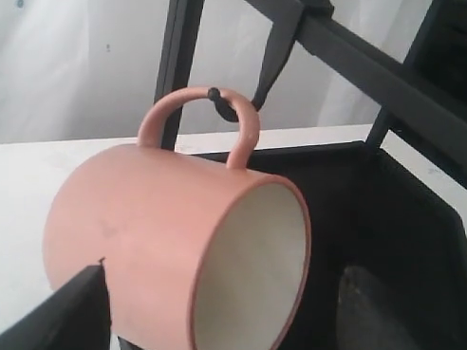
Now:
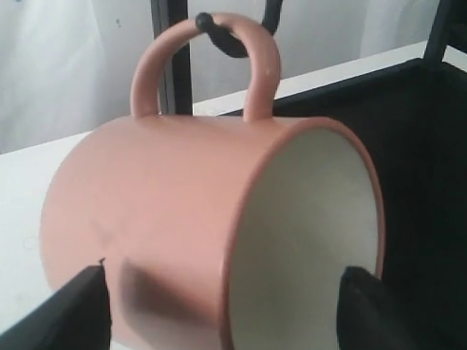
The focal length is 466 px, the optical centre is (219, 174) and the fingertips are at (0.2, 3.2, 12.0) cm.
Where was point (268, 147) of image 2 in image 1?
[240, 190]
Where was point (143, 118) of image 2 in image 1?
[146, 148]
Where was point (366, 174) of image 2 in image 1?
[303, 223]
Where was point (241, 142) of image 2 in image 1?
[222, 183]
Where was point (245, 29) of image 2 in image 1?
[239, 104]
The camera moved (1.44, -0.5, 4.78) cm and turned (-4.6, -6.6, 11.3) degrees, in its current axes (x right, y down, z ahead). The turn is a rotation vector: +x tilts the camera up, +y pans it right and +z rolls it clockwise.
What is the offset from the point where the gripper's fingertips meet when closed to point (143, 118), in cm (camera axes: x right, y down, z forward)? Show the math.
Same point in image 1: (146, 148)
Lens distortion: small
Without the rotation = (146, 148) rotated by (4.6, 6.6, -11.3) degrees = (192, 120)
Shift in x = 192 - 143 = 49 px
Pixels from centre = 192 - 219 = -27 px
Depth = (focal length * move right - pixels from centre * move ahead) / shift = (466 * 1.44 - (-27) * 4.78) / 49 = (671.04 - (-129.06)) / 49 = 800.1 / 49 = 16.3 cm
Right of the camera = (x - centre x) * depth / focal length = (143 - 219) * 16.3 / 466 = -2.7 cm
Down from the camera = (y - centre y) * depth / focal length = (118 - 174) * 16.3 / 466 = -2.0 cm
From the fingertips = (right, down, depth) - fingertips = (-2.7, -2.0, 16.3) - (0.2, 3.2, 12.0) = (-2.9, -5.2, 4.3) cm
Between the fingers? no
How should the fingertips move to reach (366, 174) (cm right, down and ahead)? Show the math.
Same point in image 1: (303, 223)
Lens distortion: small
Without the rotation = (303, 223) rotated by (4.6, 6.6, -11.3) degrees = (364, 163)
Shift in y = 163 - 174 = -11 px
Pixels from centre = 163 - 174 = -11 px
Depth = (focal length * move down - pixels from centre * move ahead) / shift = (466 * (-0.5) - (-11) * 4.78) / (-11) = (-233 - (-52.58)) / (-11) = -180.42 / (-11) = 16.4 cm
Right of the camera = (x - centre x) * depth / focal length = (366 - 219) * 16.4 / 466 = 5.2 cm
Down from the camera = (y - centre y) * depth / focal length = (174 - 174) * 16.4 / 466 = 0.0 cm
From the fingertips = (right, down, depth) - fingertips = (5.2, 0.0, 16.4) - (0.2, 3.2, 12.0) = (5.0, -3.2, 4.4) cm
Between the fingers? no
